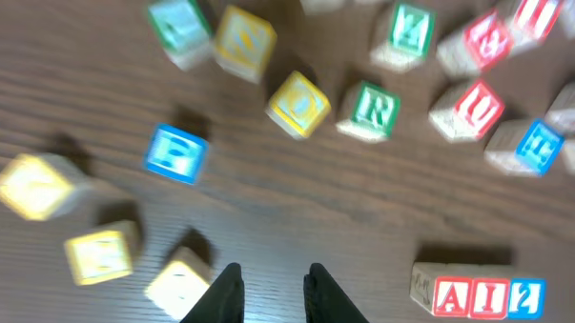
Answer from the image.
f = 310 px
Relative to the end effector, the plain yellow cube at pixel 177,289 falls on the left.
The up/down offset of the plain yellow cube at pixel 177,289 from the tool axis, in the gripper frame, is 3 in down.
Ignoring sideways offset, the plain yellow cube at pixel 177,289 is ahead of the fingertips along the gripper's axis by 3 in.
